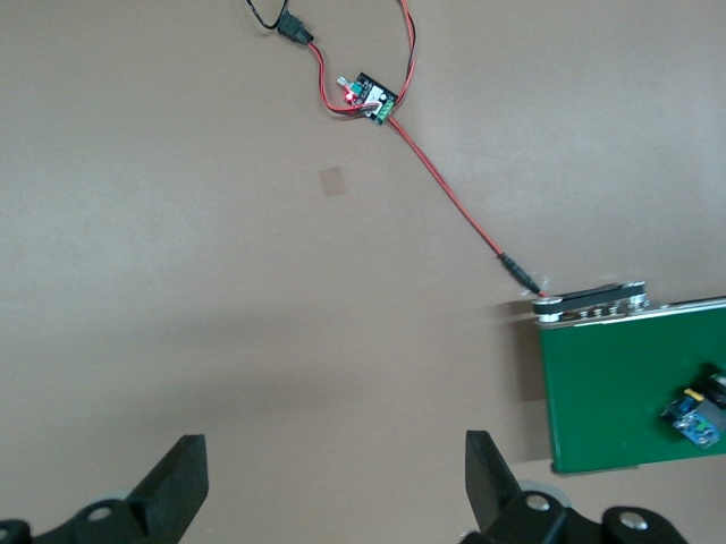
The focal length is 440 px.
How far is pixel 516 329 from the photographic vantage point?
0.49 metres

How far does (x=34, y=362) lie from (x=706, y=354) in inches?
28.31

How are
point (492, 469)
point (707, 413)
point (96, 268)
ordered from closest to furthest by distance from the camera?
point (492, 469) → point (707, 413) → point (96, 268)

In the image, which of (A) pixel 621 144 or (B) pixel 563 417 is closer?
(B) pixel 563 417

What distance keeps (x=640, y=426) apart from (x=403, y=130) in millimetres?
384

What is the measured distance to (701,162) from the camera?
47.0 centimetres

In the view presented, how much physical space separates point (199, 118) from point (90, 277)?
21.9cm

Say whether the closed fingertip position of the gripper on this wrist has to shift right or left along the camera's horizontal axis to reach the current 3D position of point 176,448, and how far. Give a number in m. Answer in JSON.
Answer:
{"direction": "left", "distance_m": 0.050}

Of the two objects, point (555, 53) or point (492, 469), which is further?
point (555, 53)

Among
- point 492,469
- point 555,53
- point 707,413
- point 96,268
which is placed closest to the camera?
point 492,469

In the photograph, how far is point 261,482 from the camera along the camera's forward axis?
1.692 feet

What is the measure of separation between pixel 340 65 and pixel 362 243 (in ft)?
0.63

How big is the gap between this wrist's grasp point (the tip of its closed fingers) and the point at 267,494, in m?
0.42

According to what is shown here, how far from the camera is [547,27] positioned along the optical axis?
46.0cm

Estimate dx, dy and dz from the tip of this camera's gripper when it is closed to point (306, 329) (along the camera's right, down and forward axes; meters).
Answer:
(-0.057, -0.003, 0.333)

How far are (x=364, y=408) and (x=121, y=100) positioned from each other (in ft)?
1.43

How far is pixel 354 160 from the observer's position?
1.568ft

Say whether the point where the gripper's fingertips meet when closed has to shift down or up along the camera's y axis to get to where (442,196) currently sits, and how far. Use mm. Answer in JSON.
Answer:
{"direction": "up", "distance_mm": 150}

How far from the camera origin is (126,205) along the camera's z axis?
1.600ft

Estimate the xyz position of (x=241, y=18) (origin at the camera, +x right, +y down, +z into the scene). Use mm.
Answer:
(-134, -276, 466)

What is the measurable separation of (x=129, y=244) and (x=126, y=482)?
28.4 centimetres

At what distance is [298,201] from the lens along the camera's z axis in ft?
1.59

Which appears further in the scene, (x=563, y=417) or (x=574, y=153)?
(x=574, y=153)

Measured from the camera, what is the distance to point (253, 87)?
0.47 m

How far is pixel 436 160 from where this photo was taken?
0.48 m

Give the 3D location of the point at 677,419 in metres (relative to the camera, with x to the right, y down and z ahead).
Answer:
(0.302, 0.139, 0.423)

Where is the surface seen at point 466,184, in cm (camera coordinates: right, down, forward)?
(10.9, -10.1, 47.8)
